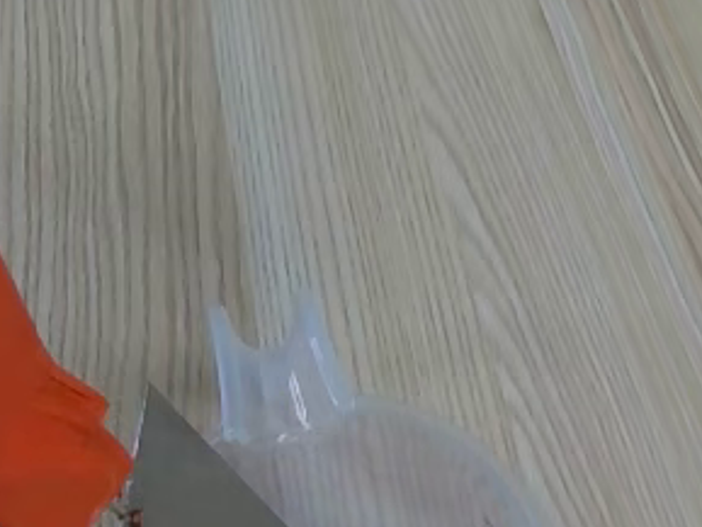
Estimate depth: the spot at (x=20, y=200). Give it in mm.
354 mm
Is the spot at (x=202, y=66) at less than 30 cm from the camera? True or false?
false
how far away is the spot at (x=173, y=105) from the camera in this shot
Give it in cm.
37.9 cm
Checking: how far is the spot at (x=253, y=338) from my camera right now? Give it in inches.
12.6 in
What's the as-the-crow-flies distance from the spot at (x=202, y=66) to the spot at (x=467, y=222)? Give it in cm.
12.5 cm
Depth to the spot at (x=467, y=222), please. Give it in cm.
34.7 cm
